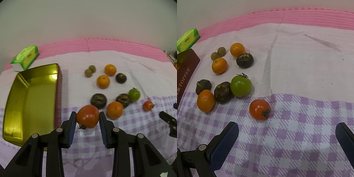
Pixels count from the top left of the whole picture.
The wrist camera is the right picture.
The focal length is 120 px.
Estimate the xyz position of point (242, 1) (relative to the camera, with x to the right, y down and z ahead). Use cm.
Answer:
(-11.7, -36.1, 38.0)

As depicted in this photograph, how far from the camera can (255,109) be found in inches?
6.13

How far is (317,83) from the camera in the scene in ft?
0.57

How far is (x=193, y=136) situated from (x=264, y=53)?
0.752ft

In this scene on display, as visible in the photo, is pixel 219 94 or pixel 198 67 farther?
pixel 198 67

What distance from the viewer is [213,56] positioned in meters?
0.28

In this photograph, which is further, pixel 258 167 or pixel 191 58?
pixel 191 58

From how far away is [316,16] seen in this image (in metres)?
0.30

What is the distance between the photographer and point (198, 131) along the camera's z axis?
7.32 inches

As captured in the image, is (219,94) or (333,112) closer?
(333,112)

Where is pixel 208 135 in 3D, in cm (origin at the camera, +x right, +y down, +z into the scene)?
(-10.7, 8.1, 17.8)

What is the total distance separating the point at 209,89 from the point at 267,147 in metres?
0.17

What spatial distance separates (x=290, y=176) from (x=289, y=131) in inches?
2.48

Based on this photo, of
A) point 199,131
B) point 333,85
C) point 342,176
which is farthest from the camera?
point 199,131

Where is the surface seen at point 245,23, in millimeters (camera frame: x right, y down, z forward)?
(-81, -234, 372)

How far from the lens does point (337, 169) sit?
101 mm

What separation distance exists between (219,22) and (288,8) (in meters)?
0.34

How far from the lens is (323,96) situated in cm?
16.0

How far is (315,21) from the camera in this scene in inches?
11.32

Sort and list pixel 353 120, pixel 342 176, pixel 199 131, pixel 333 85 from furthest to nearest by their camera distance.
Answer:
pixel 199 131
pixel 333 85
pixel 353 120
pixel 342 176

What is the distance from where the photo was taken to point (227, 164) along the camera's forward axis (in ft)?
0.47

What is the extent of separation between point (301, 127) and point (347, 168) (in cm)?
9.3

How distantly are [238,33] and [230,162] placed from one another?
1.150 feet
